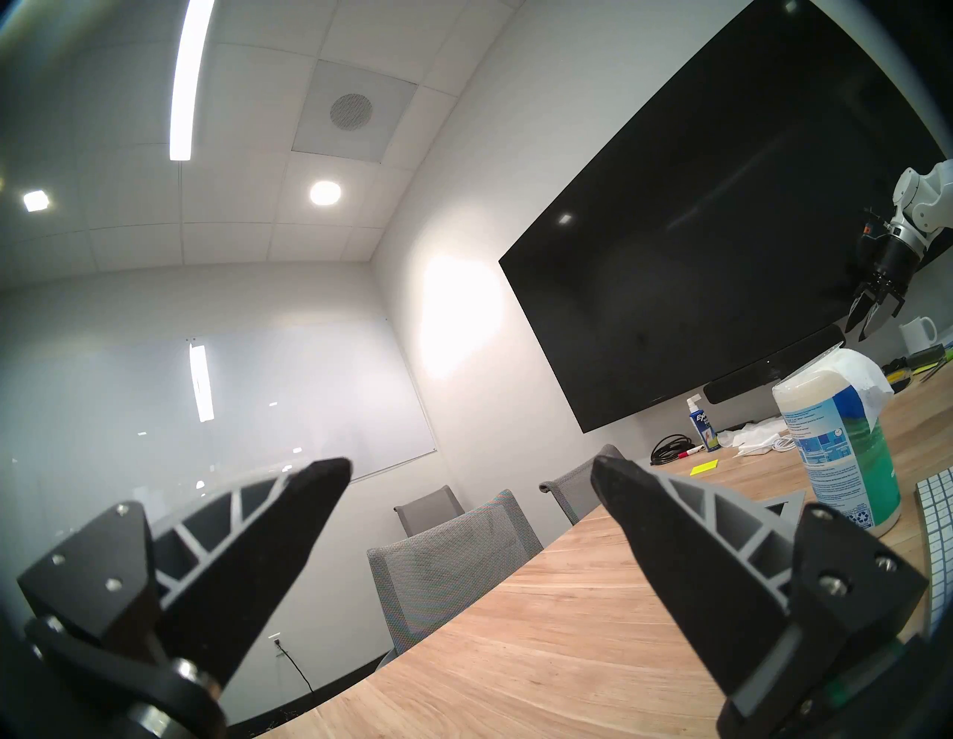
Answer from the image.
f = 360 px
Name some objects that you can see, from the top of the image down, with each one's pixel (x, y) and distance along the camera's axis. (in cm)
- large black television: [717, 231], 106.3 cm
- black soundbar: [773, 368], 101.1 cm
- blue white spray bottle: [698, 416], 115.8 cm
- crumpled white cloth: [759, 437], 97.3 cm
- coiled black cable: [668, 450], 139.0 cm
- gray mesh chair: [573, 491], 117.5 cm
- gray mesh chair: [420, 515], 242.4 cm
- gray mesh chair: [424, 580], 90.5 cm

